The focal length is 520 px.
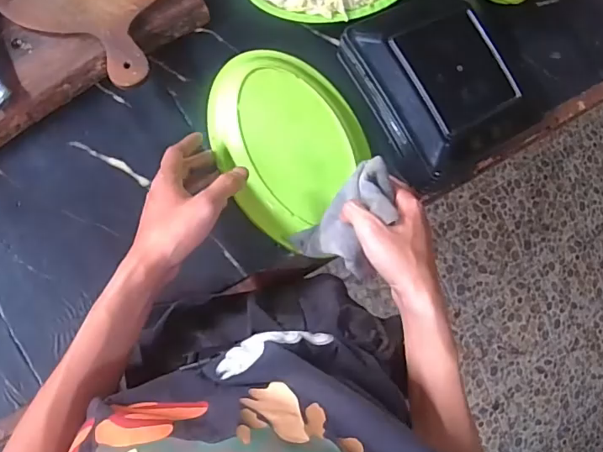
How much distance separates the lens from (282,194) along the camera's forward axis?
0.545 m

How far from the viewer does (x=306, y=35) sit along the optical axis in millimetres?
595

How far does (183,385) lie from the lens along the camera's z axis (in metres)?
0.366

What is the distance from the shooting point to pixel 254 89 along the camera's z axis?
0.543 metres

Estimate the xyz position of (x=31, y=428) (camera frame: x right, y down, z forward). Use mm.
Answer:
(-205, 153, 334)

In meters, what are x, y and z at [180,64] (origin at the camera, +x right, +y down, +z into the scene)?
(-0.132, -0.191, 0.569)

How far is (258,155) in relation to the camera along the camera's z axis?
21.40 inches

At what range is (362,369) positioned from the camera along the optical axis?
1.260ft

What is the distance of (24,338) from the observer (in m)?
0.510

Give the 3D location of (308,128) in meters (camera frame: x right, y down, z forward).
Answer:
(0.009, -0.104, 0.545)

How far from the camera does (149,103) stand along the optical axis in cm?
55.7

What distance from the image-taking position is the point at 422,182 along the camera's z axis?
0.601m
